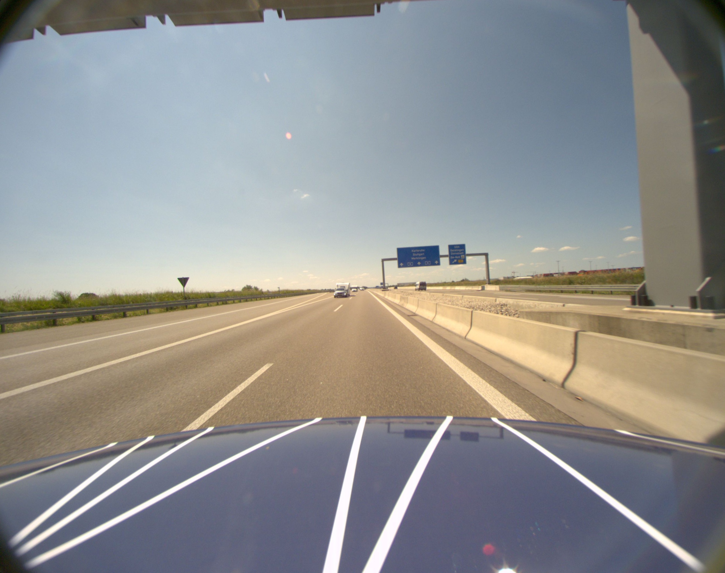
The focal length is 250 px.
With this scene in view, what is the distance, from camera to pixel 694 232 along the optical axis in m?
2.96

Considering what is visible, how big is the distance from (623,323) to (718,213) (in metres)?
1.62

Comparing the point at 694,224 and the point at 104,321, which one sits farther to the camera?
the point at 104,321

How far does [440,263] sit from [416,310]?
135 feet

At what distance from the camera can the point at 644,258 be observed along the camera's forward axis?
11.5ft

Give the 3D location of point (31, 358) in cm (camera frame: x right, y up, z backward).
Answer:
(-926, -193, -708)

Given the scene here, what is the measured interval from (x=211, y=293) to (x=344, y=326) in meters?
30.2

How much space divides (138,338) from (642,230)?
14.1 metres

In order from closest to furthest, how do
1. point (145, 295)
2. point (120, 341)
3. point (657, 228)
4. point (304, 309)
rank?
point (657, 228) → point (120, 341) → point (304, 309) → point (145, 295)

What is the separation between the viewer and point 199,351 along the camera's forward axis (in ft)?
23.5

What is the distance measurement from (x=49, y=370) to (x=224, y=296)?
33.2 m

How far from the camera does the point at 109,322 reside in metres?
15.3

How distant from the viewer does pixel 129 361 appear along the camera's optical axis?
6412 millimetres

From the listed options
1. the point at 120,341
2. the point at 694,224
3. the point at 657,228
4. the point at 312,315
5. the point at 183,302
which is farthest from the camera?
the point at 183,302

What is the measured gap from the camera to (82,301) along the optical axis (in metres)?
18.2

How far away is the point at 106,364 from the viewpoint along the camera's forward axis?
621cm

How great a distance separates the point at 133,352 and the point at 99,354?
99 cm

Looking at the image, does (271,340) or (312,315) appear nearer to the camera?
(271,340)

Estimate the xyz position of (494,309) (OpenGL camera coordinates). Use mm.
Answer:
(4820, -745, -9372)

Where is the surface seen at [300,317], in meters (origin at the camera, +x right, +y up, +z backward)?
(-3.65, -1.63, -14.62)

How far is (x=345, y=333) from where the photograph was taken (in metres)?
9.32

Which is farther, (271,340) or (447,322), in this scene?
(447,322)

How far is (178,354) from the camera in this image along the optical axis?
6889mm
